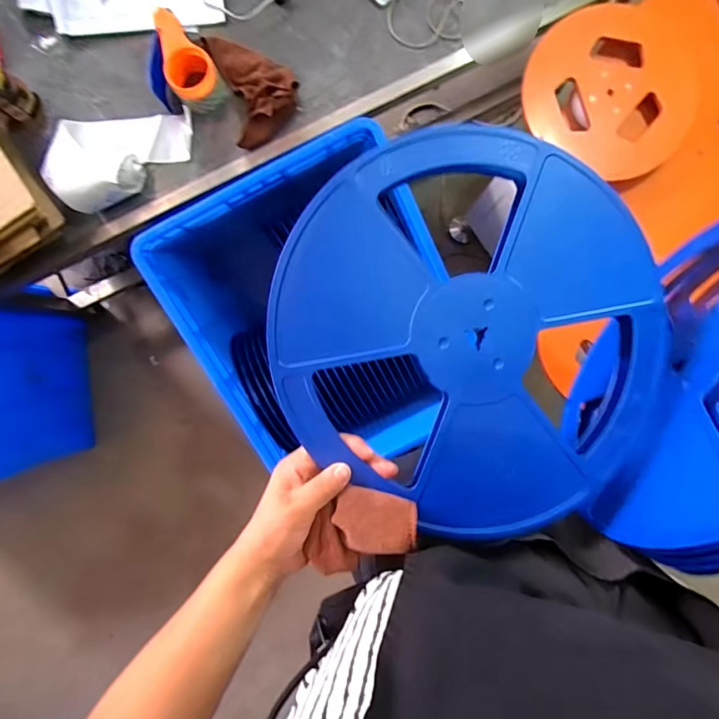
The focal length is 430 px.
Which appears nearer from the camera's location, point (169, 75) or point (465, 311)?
point (465, 311)

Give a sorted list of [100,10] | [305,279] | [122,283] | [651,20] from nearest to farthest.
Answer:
[305,279], [651,20], [100,10], [122,283]

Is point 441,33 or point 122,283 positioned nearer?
point 441,33

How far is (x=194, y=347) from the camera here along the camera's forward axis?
788 millimetres

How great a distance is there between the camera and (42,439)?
3.578 feet

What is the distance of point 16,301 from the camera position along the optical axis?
93.5 centimetres

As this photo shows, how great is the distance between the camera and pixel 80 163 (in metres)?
0.72

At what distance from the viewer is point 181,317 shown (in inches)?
30.62

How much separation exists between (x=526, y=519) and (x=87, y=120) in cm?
92.6

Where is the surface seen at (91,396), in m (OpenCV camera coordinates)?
(-0.759, 0.106, 1.220)

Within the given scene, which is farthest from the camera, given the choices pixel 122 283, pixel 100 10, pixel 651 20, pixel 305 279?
pixel 122 283

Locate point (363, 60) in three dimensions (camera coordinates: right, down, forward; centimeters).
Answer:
(0.8, -54.3, 78.2)

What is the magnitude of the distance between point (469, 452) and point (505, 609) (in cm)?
12.5

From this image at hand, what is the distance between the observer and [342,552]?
0.34m

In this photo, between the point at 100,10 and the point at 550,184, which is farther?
the point at 100,10

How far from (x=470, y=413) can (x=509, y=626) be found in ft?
0.50

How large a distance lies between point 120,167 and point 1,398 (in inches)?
23.32

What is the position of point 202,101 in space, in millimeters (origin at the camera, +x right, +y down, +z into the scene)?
(-273, -450, 749)

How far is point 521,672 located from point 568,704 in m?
0.02

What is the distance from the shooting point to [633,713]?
17.8 centimetres

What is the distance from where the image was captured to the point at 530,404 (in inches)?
13.70

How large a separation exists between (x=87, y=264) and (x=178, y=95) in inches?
26.34

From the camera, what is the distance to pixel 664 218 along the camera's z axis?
754 mm
